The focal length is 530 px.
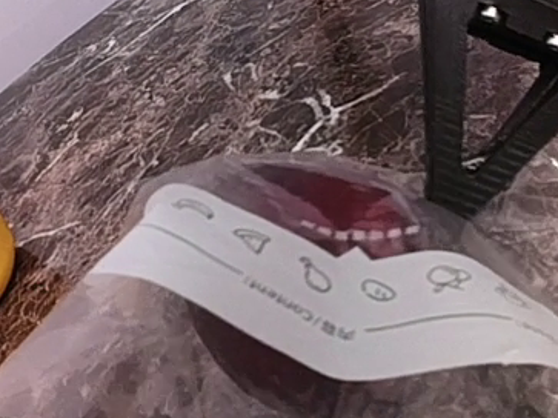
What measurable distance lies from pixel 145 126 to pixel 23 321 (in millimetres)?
144

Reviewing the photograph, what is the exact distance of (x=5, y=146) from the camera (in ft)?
1.265

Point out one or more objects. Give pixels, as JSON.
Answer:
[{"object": "dark purple fruit", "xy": [329, 212]}]

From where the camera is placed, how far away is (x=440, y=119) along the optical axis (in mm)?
149

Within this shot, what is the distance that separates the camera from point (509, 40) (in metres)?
0.142

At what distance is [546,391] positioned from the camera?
143 millimetres

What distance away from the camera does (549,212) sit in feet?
0.608

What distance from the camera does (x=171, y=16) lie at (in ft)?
1.448

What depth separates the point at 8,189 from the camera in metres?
0.337

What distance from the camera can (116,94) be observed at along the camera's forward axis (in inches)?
14.66

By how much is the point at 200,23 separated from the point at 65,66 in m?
0.145

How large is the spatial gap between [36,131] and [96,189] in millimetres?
127

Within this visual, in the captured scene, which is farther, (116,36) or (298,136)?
(116,36)

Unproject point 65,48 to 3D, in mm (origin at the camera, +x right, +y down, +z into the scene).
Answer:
(-220, -157, 489)

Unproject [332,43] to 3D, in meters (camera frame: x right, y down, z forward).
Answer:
(0.033, -0.104, 0.319)

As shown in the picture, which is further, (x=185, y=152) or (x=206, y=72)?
(x=206, y=72)

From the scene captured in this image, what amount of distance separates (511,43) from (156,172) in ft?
0.662

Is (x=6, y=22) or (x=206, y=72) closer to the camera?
(x=206, y=72)
